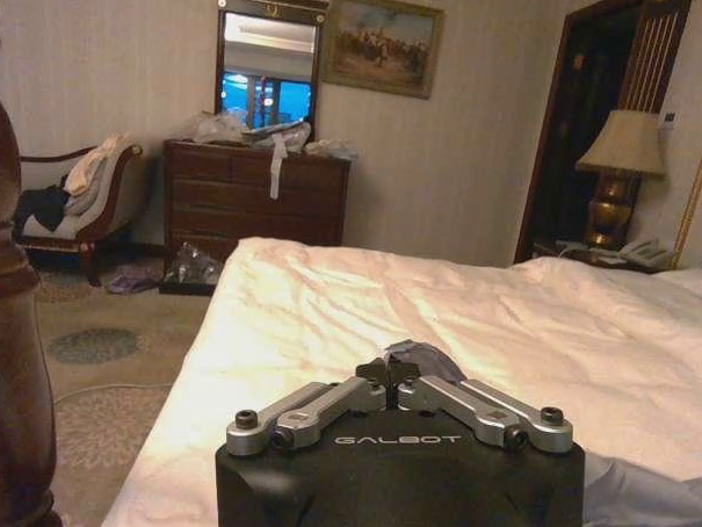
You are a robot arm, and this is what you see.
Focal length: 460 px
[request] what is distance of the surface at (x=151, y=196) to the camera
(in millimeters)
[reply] 3353 millimeters
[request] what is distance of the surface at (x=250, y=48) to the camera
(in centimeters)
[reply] 320.0 centimeters
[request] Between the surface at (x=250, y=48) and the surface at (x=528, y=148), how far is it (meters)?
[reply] 2.302 meters
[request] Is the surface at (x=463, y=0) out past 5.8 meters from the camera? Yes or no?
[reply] no
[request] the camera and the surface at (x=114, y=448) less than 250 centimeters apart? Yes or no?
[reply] yes
